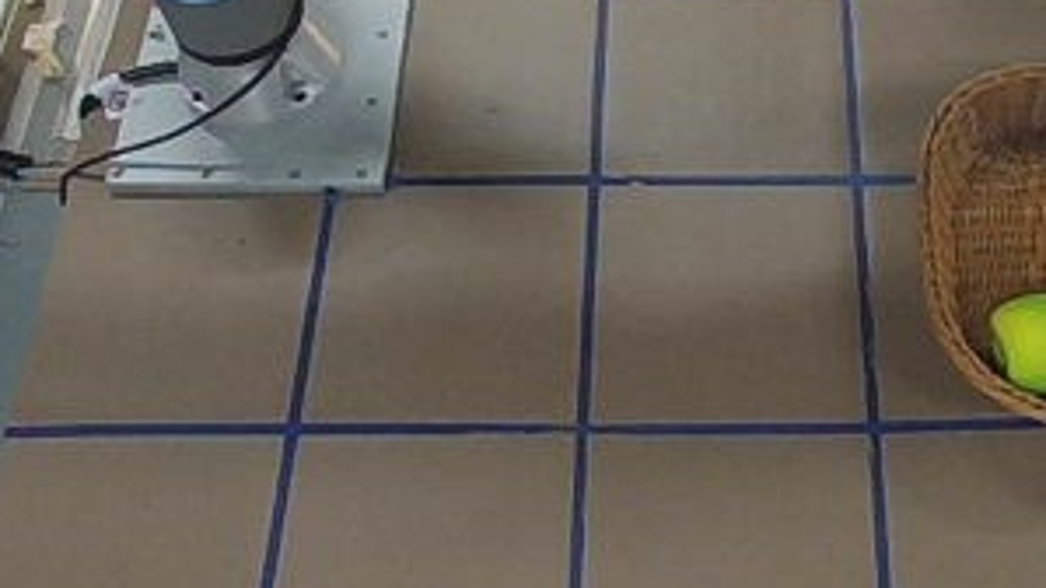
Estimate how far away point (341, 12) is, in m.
1.26
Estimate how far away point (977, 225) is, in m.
1.14
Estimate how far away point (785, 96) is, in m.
1.23
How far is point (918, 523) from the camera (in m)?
1.02
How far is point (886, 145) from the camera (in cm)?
119.8
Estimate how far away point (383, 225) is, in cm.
116.0
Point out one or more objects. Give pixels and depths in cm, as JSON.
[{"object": "green apple", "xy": [1040, 341], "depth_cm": 99.8}]
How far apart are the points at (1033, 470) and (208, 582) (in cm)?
65.7
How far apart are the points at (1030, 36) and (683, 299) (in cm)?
43.9
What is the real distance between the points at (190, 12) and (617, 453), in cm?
50.5
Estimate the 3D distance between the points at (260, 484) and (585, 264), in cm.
32.4
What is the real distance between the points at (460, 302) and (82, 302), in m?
0.33
